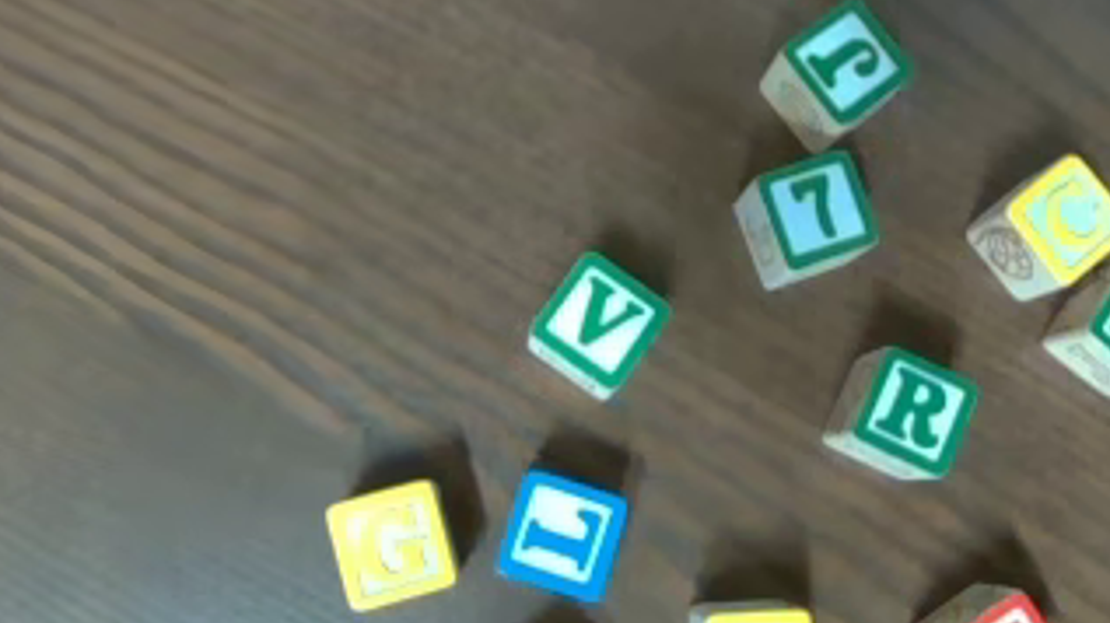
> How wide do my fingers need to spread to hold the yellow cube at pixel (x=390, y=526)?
roughly 0.031 metres
